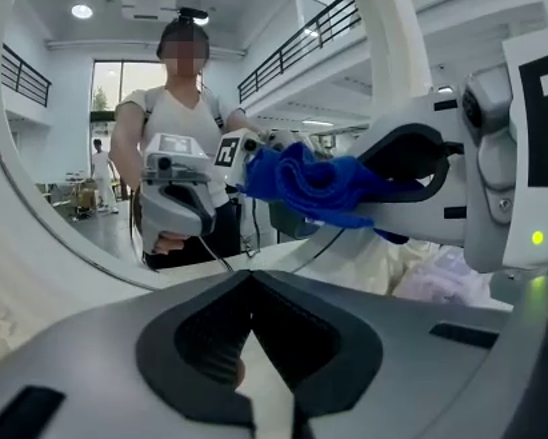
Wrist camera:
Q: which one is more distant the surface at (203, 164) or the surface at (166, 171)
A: The surface at (203, 164).
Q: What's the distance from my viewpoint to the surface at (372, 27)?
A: 203 mm or so.
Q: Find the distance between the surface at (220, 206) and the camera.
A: The depth is 734 mm.
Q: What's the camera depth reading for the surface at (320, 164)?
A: Close to 126 mm.
